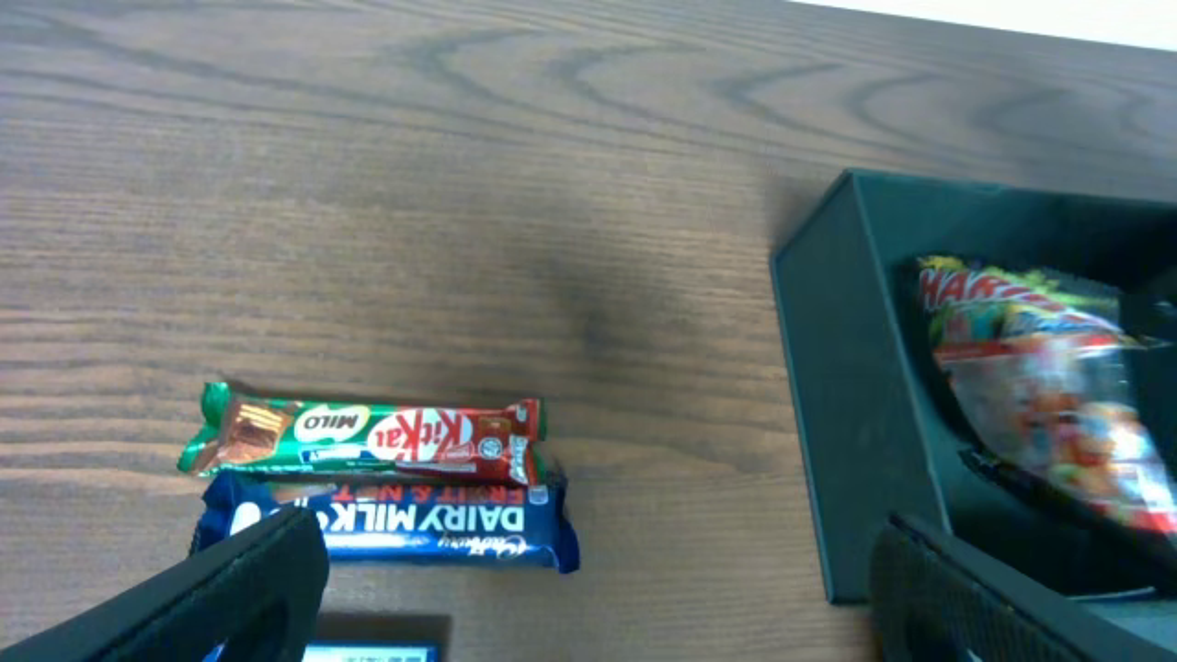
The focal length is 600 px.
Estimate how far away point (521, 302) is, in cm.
29.8
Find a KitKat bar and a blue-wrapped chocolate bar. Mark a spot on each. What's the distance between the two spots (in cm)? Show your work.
KitKat bar: pixel (267, 434), depth ≈ 23.1 cm
Blue-wrapped chocolate bar: pixel (468, 525), depth ≈ 23.2 cm
Offset across the image ≈ 8.5 cm
Depth offset = 23.2 − 23.1 = 0.1 cm
Distance = √(offset across the image² + depth offset²) = √(8.5² + 0.1²) = 8.5 cm
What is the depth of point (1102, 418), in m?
0.236
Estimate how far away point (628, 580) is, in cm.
25.2
